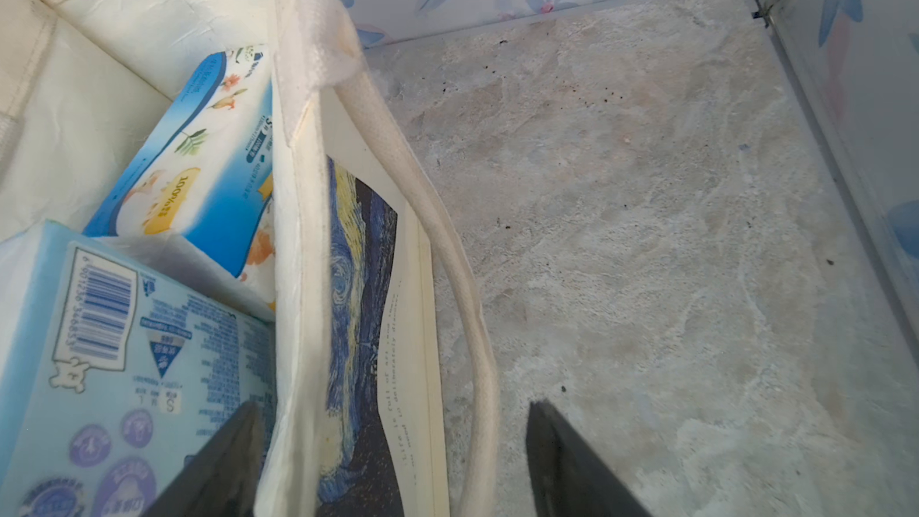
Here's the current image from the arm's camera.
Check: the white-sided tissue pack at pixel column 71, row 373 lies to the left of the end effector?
Yes.
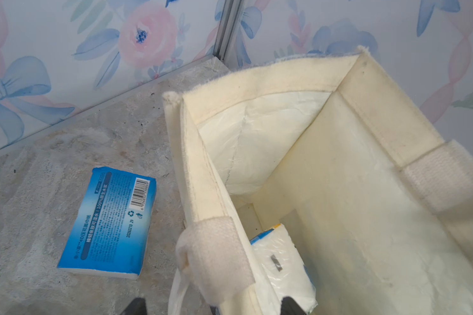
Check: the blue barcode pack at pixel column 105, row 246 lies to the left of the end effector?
Yes.
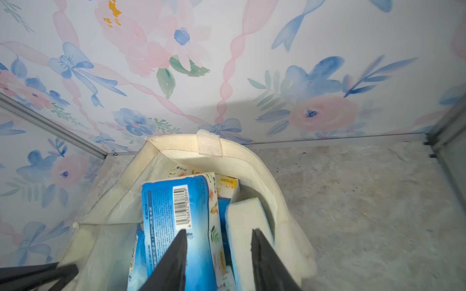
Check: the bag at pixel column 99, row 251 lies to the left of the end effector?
Yes.
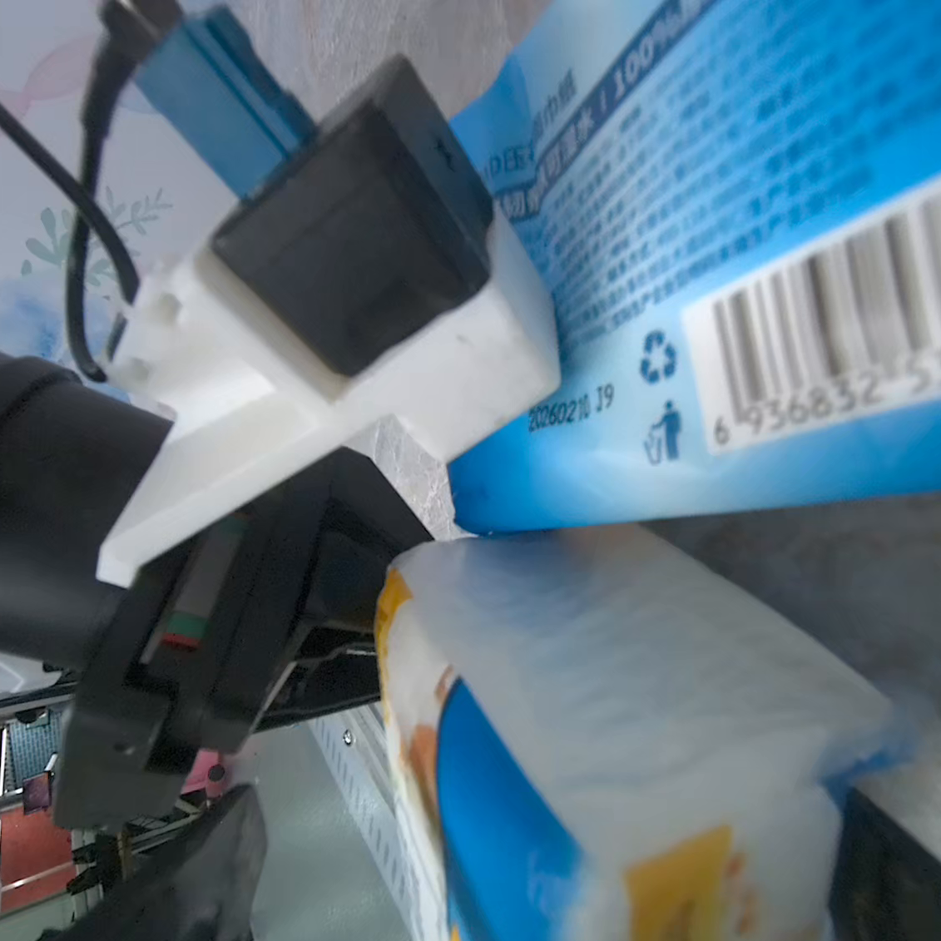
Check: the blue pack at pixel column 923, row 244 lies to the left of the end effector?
No.
